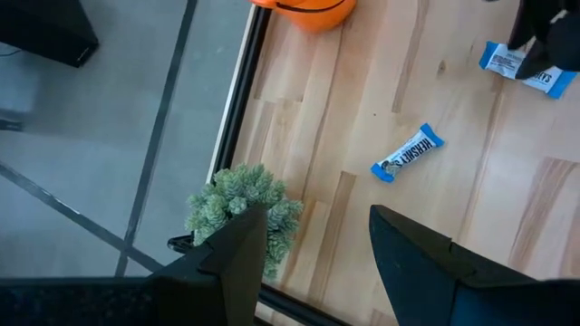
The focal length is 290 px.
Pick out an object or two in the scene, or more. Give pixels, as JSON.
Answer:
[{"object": "potted plant", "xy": [242, 204]}]

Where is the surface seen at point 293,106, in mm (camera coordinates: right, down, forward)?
(1, -93, 460)

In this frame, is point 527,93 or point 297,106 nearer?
point 527,93

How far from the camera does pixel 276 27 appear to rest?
47.8 cm

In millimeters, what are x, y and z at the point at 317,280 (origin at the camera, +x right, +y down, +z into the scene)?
(37, 167, 429)

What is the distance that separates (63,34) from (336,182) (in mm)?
2151

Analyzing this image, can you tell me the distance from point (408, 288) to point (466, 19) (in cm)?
41.5

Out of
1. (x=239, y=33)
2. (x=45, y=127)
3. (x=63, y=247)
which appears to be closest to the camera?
(x=239, y=33)

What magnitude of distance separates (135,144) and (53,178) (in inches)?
34.21

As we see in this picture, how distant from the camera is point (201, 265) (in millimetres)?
62

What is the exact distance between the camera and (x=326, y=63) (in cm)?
44.2

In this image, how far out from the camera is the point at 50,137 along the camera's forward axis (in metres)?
2.145

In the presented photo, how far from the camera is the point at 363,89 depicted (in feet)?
1.373

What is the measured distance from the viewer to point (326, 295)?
422 millimetres

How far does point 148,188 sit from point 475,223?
1739mm

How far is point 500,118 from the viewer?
0.352m

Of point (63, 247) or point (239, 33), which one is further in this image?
point (63, 247)

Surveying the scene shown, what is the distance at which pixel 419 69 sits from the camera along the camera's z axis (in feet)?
1.283
